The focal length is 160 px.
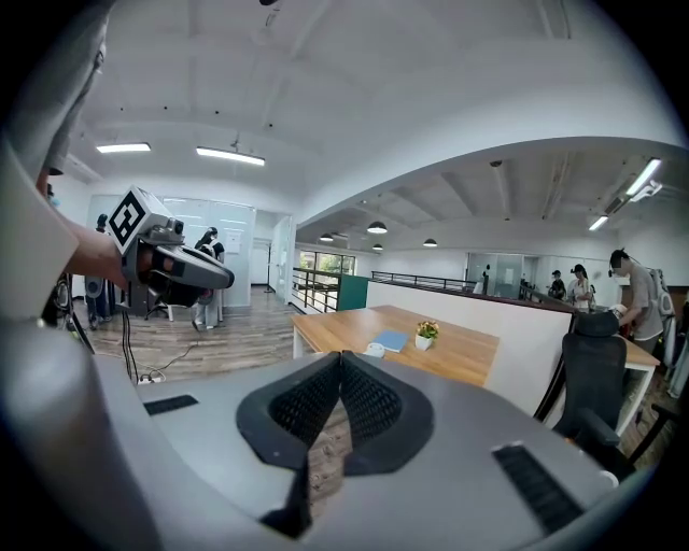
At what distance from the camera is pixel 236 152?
213.0 cm

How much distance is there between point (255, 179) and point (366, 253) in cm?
470.4

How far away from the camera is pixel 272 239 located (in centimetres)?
540.8

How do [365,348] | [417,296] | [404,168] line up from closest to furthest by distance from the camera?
[365,348], [417,296], [404,168]

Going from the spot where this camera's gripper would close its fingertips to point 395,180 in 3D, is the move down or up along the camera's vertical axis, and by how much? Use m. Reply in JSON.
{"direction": "up", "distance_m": 1.145}

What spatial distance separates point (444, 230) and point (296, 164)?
567.3 cm

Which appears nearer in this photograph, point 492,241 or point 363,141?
point 363,141

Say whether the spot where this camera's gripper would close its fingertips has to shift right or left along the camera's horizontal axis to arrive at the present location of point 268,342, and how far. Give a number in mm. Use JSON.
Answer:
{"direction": "left", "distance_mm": 1088}

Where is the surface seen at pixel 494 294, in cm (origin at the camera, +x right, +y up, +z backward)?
(526.8, -80.3, -451.0)

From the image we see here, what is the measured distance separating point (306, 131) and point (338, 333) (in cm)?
362.5

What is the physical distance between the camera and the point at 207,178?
2.742m

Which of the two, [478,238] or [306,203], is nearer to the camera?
[306,203]

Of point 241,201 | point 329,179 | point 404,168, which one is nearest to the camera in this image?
point 404,168

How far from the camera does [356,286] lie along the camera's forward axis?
222.4 cm

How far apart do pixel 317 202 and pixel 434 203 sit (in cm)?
397.7

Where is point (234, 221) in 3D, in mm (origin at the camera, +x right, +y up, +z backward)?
(-2644, 1199, -3303)

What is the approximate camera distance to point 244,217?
3.459 m

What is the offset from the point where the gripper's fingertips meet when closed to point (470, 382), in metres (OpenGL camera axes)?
(0.470, -0.358, -0.332)

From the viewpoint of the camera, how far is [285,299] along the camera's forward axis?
416.6 centimetres

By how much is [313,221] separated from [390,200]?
277.1cm

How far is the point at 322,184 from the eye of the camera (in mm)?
3248

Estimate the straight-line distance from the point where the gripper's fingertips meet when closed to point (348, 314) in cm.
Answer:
113.6

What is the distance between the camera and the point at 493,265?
4.582m

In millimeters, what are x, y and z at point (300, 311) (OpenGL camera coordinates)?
(-1055, -938, -3668)

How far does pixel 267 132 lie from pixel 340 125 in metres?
1.520

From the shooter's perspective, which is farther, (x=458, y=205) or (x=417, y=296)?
(x=458, y=205)

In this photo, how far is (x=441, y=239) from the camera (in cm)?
579.0
